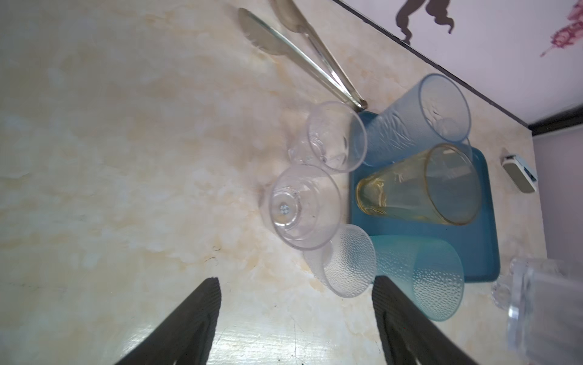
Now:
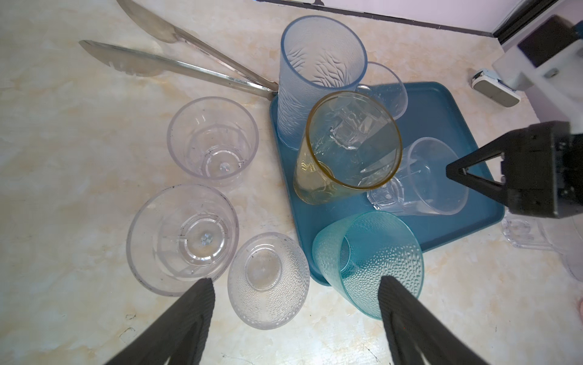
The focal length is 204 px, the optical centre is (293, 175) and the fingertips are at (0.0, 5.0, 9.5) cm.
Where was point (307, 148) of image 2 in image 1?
[421, 179]
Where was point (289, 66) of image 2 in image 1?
[422, 110]
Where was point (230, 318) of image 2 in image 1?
[286, 279]
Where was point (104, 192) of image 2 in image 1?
[216, 139]
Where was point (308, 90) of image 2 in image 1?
[427, 134]
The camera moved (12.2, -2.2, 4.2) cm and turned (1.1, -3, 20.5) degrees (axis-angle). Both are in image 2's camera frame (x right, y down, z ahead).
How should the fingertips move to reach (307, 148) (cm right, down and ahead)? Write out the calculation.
Match in image 1: (421, 179)
Lens distortion: small
With the camera's turn undone = (421, 179) rotated by (-1.1, 3, -20.5) degrees = (430, 135)
Disparity in x = 430 - 307 = 123 px
Pixels from centre = 430 - 293 = 137 px
Depth = (focal length * move right - pixels from centre * move ahead) / disparity = (204 * 12.2 - 137 * 4.2) / 123 = (2488.8 - 575.4) / 123 = 1913.4 / 123 = 15.6 cm
Right of the camera ~ 1.1 cm
Down from the camera ~ -1.9 cm
Offset = (right, down, depth) - fingertips = (1.1, -1.9, 15.6) - (0.0, 5.0, 9.5) = (1.1, -6.9, 6.1) cm
Between the fingers? no
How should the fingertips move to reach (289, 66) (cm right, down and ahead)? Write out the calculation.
Match in image 1: (422, 110)
Lens distortion: small
With the camera's turn undone = (422, 110) rotated by (-1.1, 3, -20.5) degrees = (405, 68)
Disparity in x = 405 - 289 = 116 px
Pixels from centre = 405 - 293 = 112 px
Depth = (focal length * move right - pixels from centre * move ahead) / disparity = (204 * 12.2 - 112 * 4.2) / 116 = (2488.8 - 470.4) / 116 = 2018.4 / 116 = 17.4 cm
Right of the camera ~ -0.4 cm
Down from the camera ~ -8.6 cm
Offset = (right, down, depth) - fingertips = (-0.4, -8.6, 17.4) - (0.0, 5.0, 9.5) = (-0.4, -13.6, 7.9) cm
Between the fingers? no
